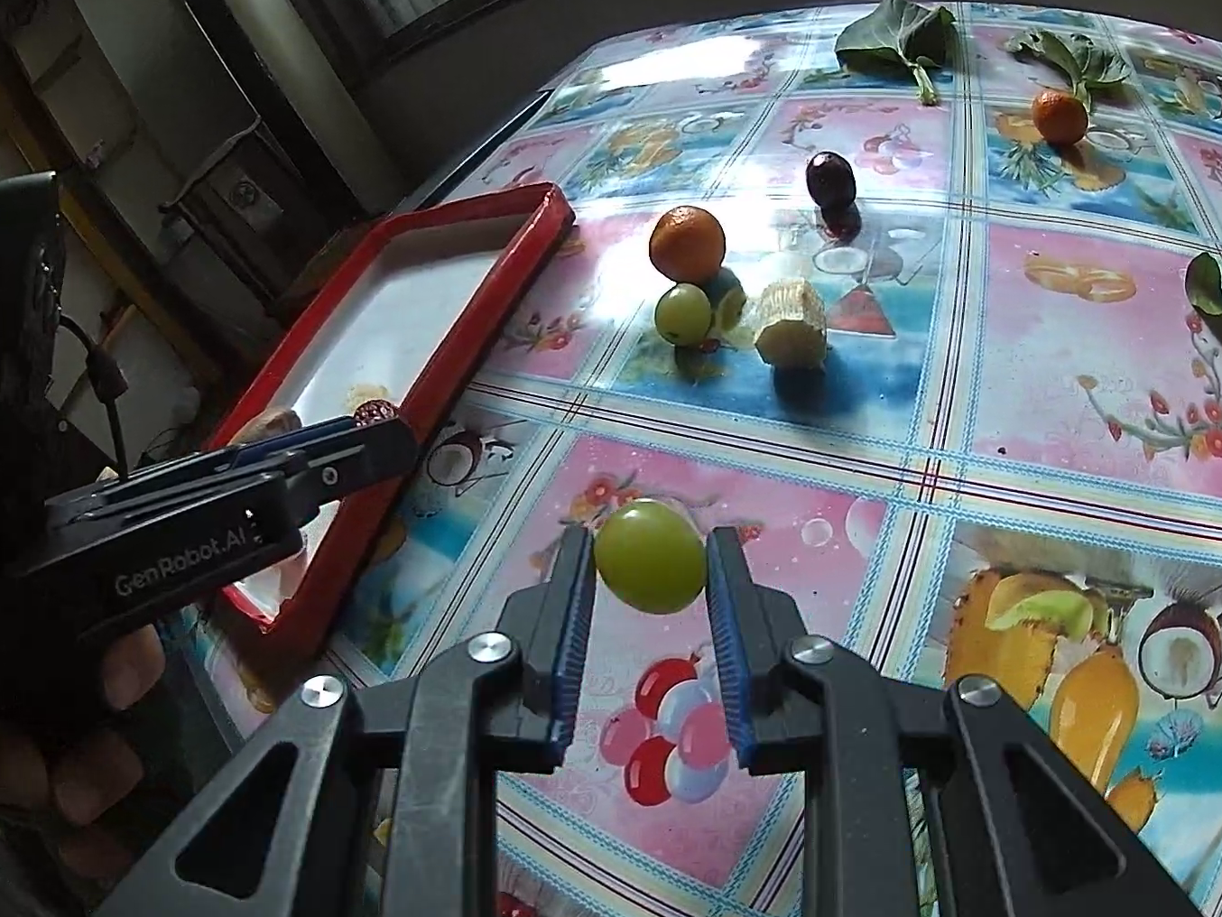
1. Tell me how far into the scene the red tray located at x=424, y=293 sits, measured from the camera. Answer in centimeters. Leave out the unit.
35.5
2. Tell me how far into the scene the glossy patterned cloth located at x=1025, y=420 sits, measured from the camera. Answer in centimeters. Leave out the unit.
15.5
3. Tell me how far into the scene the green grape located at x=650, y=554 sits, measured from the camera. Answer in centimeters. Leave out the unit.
10.9
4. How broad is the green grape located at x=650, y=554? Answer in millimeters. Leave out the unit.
25
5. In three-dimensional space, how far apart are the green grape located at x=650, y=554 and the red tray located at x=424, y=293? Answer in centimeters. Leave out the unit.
30.9
